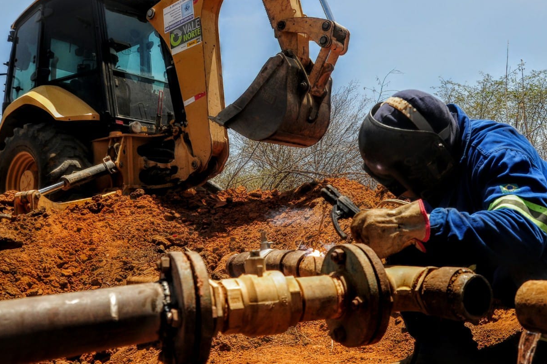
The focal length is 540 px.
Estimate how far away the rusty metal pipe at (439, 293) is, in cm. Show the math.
Endpoints: (393, 291), (492, 295)
Real size ≈ 33.0 cm
Size in the image = √((492 - 393)² + (295 - 291)²) = 99 px
Depth = focal length · real size / size in the image = 540 · 33.0 / 99 = 180.0 cm
